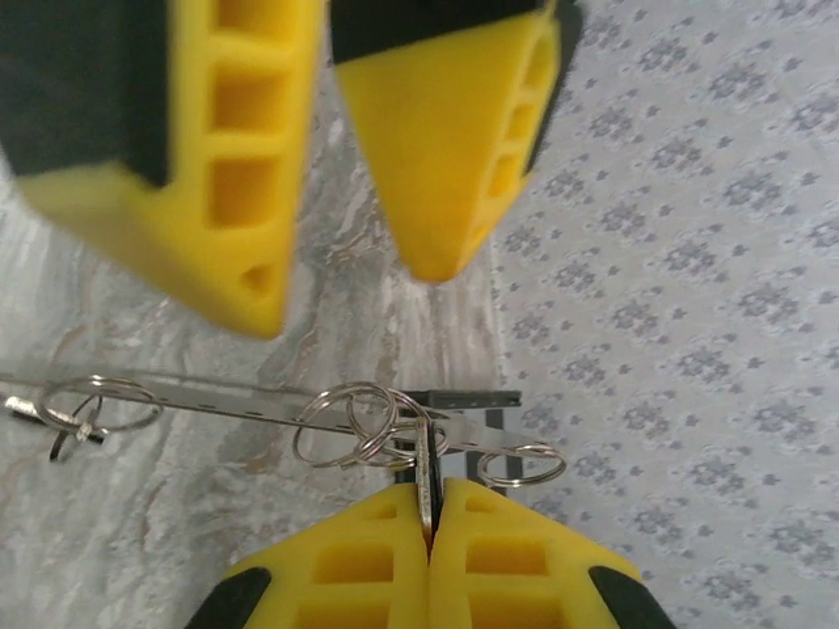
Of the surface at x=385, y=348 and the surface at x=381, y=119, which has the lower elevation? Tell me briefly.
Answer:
It's the surface at x=385, y=348.
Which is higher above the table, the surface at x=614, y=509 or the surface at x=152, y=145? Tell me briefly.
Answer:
The surface at x=152, y=145 is higher.
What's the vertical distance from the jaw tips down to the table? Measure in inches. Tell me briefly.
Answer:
I'd estimate 10.5 in.
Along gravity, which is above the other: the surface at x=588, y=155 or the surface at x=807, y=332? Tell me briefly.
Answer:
It's the surface at x=807, y=332.
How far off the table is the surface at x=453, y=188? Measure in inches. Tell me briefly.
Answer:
Its height is 10.3 in.
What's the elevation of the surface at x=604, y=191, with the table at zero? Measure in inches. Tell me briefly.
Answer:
Its height is 5.8 in.
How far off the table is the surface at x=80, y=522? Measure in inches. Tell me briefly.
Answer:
Its height is 0.0 in.
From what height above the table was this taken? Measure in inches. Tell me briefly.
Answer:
It's 12.8 in up.
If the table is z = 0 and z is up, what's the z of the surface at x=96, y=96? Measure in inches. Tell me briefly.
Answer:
Its height is 10.7 in.
